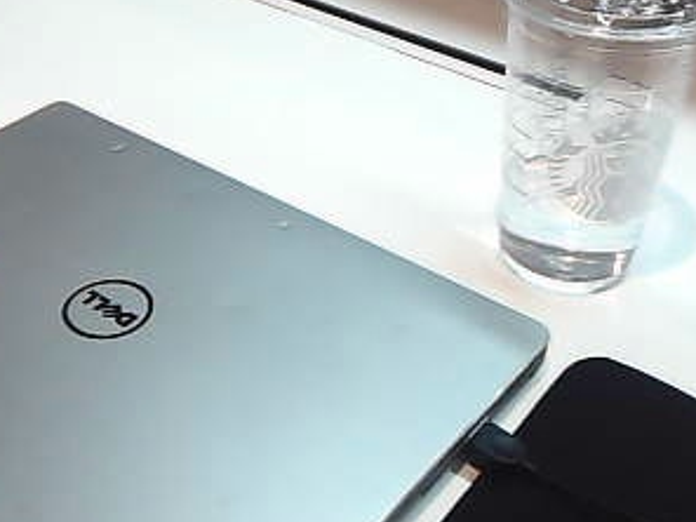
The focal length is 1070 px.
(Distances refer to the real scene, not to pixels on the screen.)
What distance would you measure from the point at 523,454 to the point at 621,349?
9.4 centimetres

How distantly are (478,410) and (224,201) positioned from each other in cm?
18.0

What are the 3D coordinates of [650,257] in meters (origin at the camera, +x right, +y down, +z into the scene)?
(0.151, -0.002, 0.549)

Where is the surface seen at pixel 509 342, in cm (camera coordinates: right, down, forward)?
(6.9, 3.5, 46.6)

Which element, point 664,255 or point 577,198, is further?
point 664,255

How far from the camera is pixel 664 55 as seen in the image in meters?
0.439

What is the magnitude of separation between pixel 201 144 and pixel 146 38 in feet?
0.480

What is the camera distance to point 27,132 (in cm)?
58.5

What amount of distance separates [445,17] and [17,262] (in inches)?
15.37

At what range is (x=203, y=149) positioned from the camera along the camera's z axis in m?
0.616

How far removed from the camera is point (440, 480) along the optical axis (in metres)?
0.425

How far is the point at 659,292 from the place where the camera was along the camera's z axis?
0.527 meters

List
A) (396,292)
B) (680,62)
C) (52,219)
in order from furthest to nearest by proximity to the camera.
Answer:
(52,219)
(396,292)
(680,62)

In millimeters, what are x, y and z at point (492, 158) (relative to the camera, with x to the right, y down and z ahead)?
(83, -59, 619)

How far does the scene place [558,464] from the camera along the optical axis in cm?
42.9

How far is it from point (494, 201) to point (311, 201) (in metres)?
0.099

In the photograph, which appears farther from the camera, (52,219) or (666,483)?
(52,219)

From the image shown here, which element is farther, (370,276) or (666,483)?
(370,276)

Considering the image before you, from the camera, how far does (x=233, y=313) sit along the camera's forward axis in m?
0.473

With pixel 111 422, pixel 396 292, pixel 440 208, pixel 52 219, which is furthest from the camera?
pixel 440 208

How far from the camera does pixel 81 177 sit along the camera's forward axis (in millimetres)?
553

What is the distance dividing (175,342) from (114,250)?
7.3cm

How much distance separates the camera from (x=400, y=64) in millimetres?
705
